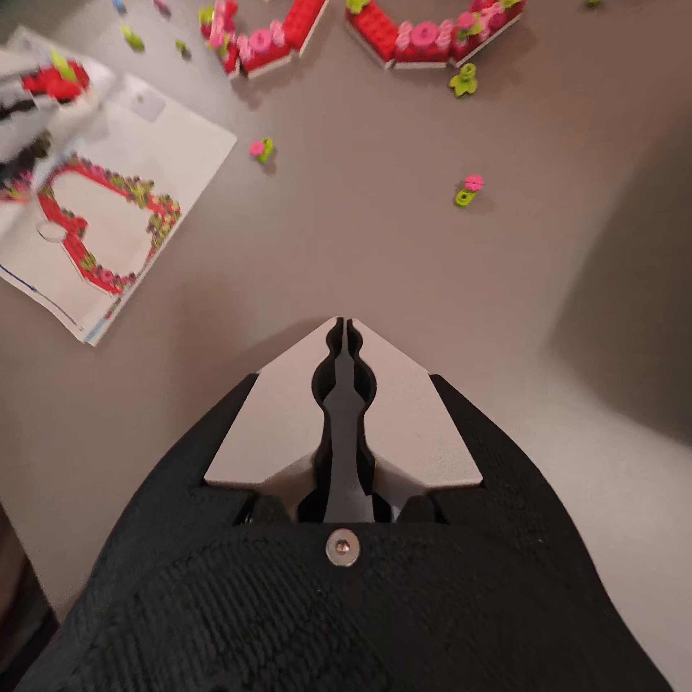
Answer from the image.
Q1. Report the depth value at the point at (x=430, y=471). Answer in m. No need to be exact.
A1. 0.07 metres from the camera.

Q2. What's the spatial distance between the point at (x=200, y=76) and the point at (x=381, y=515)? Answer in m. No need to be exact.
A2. Somewhere around 0.32 metres.

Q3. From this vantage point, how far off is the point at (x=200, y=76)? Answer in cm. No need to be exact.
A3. Roughly 21 centimetres from the viewpoint.

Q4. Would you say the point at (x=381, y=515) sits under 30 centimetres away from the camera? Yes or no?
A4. yes

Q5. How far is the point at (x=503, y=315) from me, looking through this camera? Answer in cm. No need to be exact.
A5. About 16 centimetres.

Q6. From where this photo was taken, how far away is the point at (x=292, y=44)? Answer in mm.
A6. 195 millimetres, roughly.

